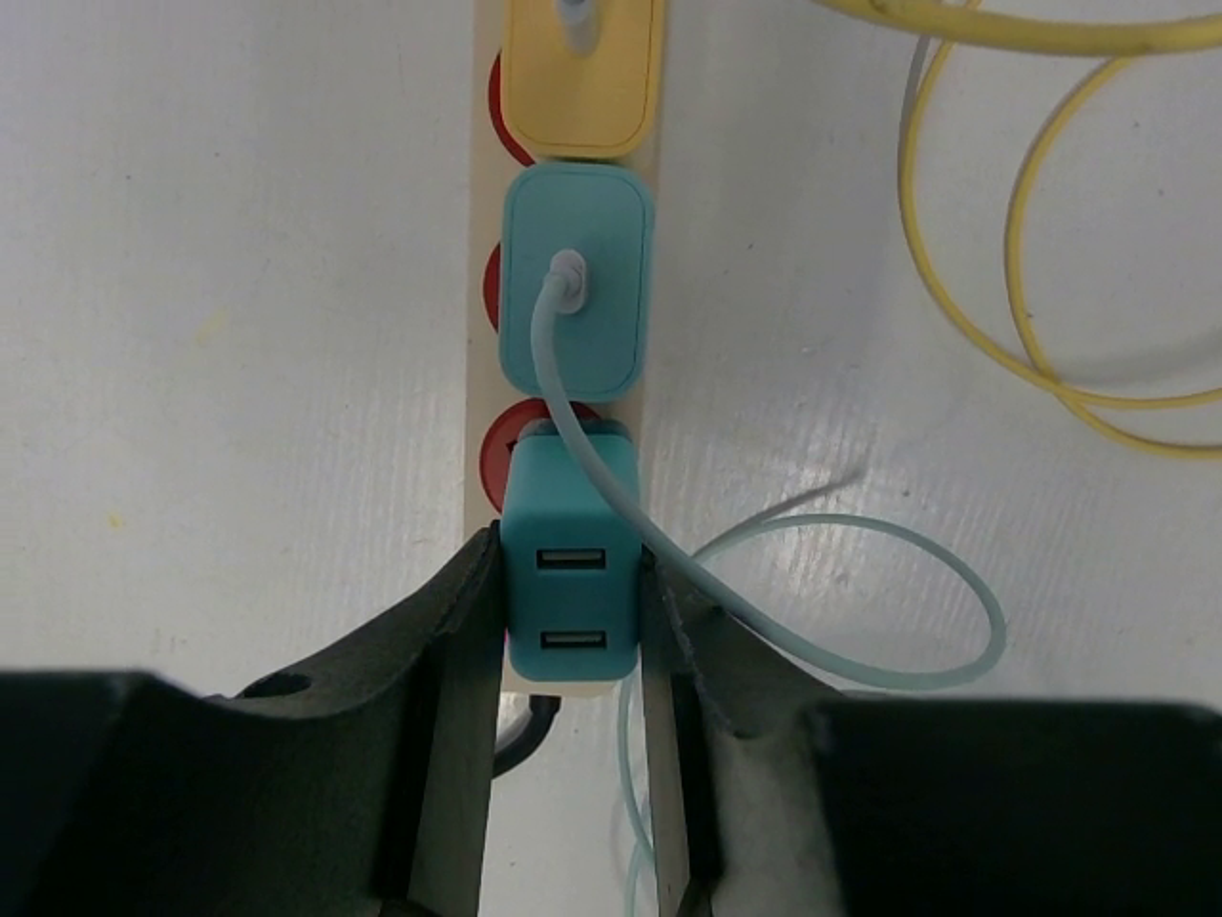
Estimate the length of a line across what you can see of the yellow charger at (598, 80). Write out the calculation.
Physical span ≈ 2.8 cm
Endpoints: (501, 80), (659, 80)
Span in pixels = 659 − 501 = 158 px
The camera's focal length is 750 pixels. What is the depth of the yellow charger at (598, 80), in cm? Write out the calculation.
Distance from the camera = focal length × physical span / span in pixels = 750 × 2.8 / 158 = 13.3 cm
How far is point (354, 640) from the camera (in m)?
0.09
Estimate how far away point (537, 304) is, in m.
0.13
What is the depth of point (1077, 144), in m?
0.20
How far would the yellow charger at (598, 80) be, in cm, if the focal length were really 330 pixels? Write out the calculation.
Distance from the camera = focal length × physical span / span in pixels = 330 × 2.8 / 158 = 5.8 cm
